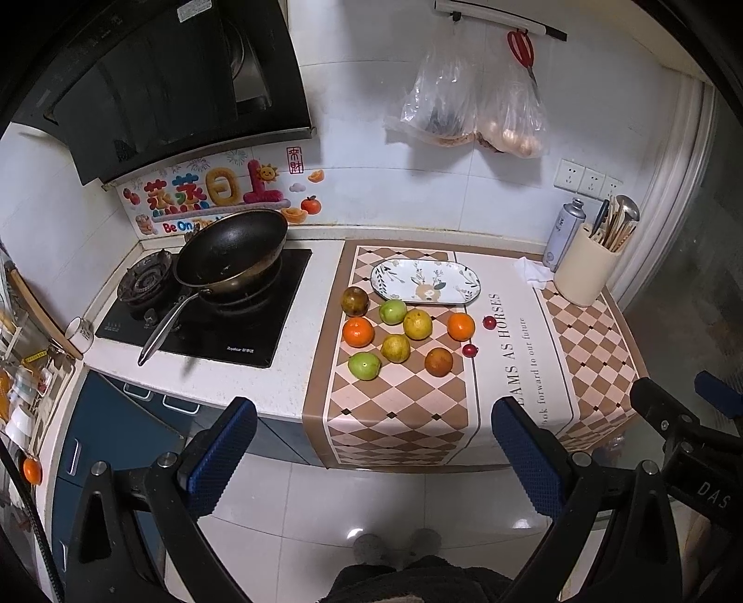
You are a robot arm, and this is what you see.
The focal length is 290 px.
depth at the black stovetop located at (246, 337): 0.604 metres
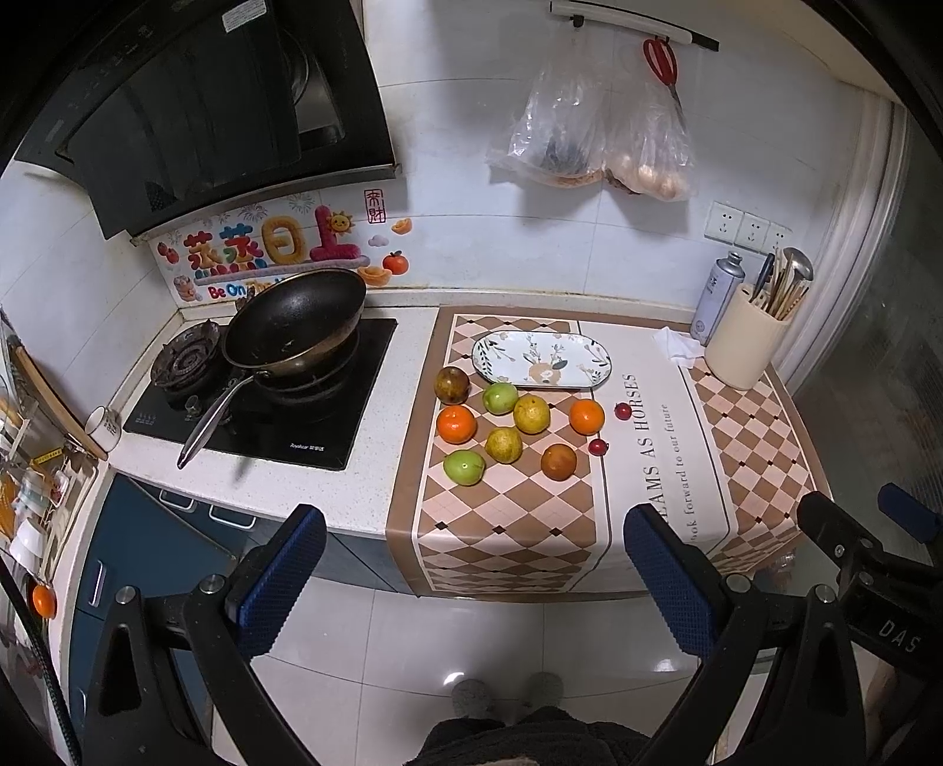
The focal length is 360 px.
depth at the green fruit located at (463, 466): 0.521 metres
